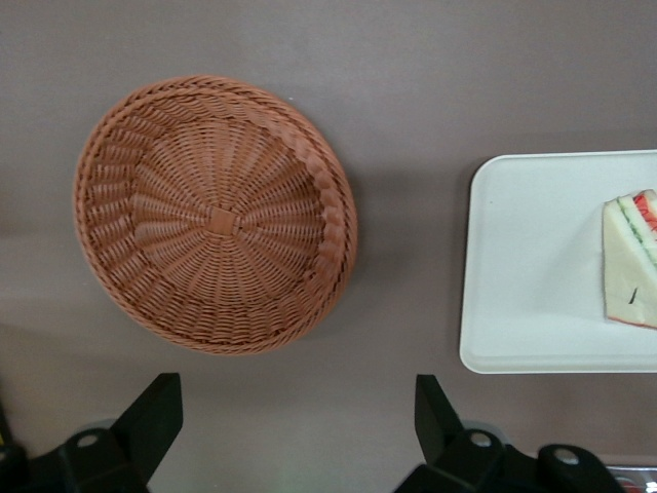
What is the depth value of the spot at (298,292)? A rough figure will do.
Relative to the camera, the spot at (298,292) sits at a depth of 18 in.
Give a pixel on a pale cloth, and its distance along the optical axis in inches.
I can't answer that: there isn't a pale cloth in the photo.
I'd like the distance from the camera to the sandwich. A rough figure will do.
The z-distance from the camera to the sandwich is 16 in.
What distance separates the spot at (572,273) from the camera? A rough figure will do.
Relative to the camera, the spot at (572,273) sits at a depth of 18 in.
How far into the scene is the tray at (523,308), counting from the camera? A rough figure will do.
The tray at (523,308) lies at roughly 19 in from the camera.
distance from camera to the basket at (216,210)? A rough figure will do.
Along the camera's viewing axis, the basket at (216,210) is 17 in out.
